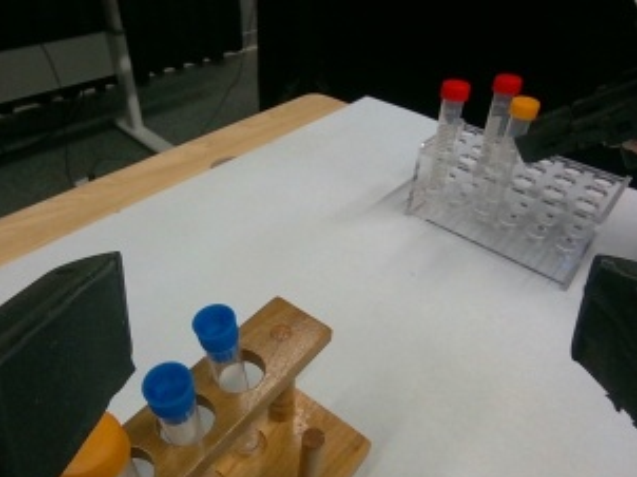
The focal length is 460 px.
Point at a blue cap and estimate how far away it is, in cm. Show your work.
Location: (169, 393)
Edges: (168, 361), (168, 418)
Span in pixels = 418 − 361 = 57 px
Physical span ≈ 1.8 cm
Depth = focal length × physical span / span in pixels = 460 × 1.8 / 57 = 14.5 cm
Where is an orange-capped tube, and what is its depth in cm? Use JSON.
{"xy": [102, 475], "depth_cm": 13.0}
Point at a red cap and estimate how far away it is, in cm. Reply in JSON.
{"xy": [454, 87], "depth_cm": 35.9}
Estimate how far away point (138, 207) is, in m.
0.43
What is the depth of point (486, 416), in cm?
28.1
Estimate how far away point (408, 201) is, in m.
0.43
